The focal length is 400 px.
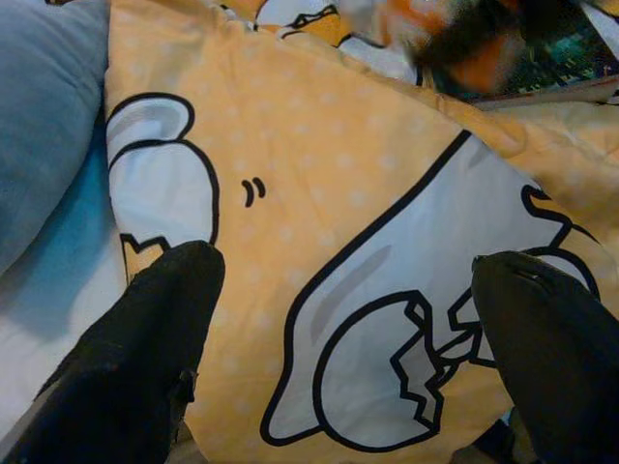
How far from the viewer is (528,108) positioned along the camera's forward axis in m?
0.323

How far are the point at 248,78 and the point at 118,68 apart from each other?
108 mm

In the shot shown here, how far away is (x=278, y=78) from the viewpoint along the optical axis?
0.975 ft

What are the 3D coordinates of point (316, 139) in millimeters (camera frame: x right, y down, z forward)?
(3, -63, 268)

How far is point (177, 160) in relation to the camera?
0.295 m

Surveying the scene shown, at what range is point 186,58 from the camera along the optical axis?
0.329 m

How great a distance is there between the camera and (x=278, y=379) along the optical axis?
243 millimetres

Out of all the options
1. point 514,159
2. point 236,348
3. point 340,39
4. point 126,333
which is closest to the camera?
point 126,333

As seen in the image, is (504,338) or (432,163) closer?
(504,338)

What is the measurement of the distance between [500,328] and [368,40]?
0.380 m

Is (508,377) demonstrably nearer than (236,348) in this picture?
Yes

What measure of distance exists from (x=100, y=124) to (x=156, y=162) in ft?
0.250

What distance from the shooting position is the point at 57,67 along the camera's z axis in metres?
0.280

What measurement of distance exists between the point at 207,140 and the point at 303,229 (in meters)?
0.113

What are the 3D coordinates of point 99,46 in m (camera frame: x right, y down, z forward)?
(-0.175, -0.152, 0.319)

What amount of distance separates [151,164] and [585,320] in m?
0.290

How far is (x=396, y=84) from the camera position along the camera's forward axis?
0.269 meters

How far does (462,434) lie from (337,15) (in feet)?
1.383

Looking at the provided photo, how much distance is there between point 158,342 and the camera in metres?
0.066

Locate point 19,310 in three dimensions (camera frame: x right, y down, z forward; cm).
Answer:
(-20.6, 5.5, 27.5)

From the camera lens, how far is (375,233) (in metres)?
0.245

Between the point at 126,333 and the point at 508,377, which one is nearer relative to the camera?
the point at 126,333

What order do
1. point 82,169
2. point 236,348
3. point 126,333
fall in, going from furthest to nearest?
point 82,169 → point 236,348 → point 126,333
